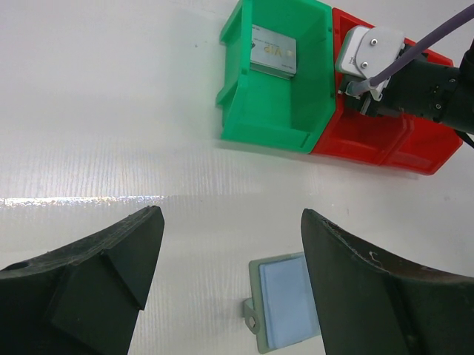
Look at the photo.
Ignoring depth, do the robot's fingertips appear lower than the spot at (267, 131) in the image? Yes.
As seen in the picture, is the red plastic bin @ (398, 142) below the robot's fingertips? No.
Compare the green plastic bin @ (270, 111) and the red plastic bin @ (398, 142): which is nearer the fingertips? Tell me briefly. The green plastic bin is nearer.
